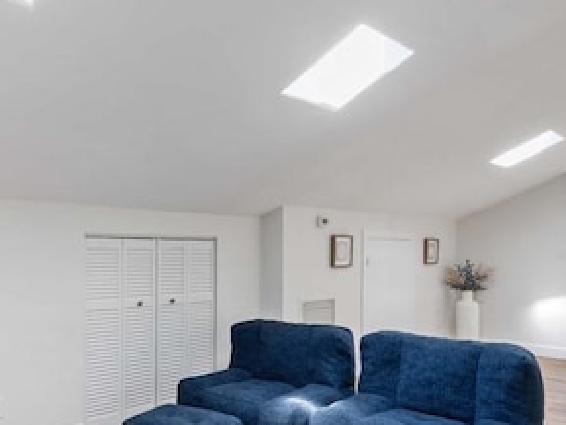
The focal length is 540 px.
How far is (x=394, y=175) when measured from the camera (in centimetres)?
533

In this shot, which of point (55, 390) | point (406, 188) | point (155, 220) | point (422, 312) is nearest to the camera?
point (55, 390)

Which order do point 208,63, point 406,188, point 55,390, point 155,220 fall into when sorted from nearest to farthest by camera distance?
point 208,63
point 55,390
point 155,220
point 406,188

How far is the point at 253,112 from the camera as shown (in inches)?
127

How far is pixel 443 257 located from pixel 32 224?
5.66m

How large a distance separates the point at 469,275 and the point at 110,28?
243 inches

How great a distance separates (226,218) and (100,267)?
4.31 feet

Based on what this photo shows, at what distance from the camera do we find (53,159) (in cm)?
288

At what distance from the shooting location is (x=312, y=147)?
3.98 m

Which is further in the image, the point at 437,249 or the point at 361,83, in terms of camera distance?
the point at 437,249

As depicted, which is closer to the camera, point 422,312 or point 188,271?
point 188,271

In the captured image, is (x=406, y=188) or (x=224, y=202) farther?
(x=406, y=188)

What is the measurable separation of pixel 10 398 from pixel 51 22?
226 cm

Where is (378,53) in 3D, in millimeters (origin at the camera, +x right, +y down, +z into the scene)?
(522, -927, 3437)

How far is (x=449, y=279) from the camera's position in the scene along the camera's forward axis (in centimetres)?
755

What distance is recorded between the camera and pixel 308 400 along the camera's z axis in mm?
3345

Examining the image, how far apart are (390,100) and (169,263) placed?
1942mm

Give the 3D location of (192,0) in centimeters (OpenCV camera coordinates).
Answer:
(-38, -86, 222)

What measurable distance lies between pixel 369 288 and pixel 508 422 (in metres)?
3.23

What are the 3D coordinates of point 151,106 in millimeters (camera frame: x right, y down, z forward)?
(-697, -555, 2786)

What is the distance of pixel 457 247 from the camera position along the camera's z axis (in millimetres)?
7867

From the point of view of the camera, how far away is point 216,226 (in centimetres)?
453

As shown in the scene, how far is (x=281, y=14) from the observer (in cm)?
251
